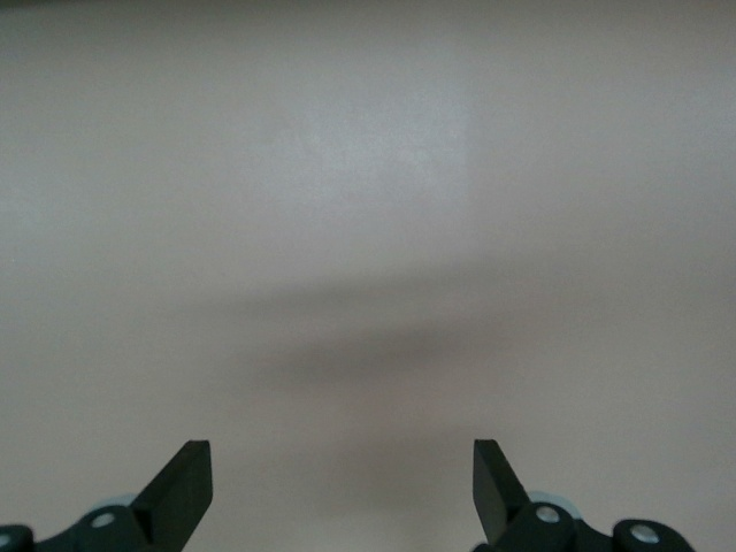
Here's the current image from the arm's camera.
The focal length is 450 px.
Input: Find the real distance, not the image one, between the spot at pixel (367, 236) and the spot at pixel (97, 254). [m] Format: JSON
Output: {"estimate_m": 0.329}
Input: Please tell me the depth of the spot at pixel (422, 294) as seen from the camera. [m] Format: JSON
Output: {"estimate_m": 0.550}
Input: Would you say the spot at pixel (367, 236) sits under 0.7 m away from the camera? Format: JSON
Output: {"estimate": true}
Input: Could you tell me how far apart the spot at pixel (303, 432) and the spot at pixel (78, 129) really are (m)? Format: JSON
Output: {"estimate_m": 0.459}
Input: I'd like the distance from the camera to the spot at pixel (78, 129). [m] Format: JSON
Output: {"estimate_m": 0.517}
Input: What is the depth value of the spot at pixel (303, 432) (m)? Format: JSON
Output: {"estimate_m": 0.586}
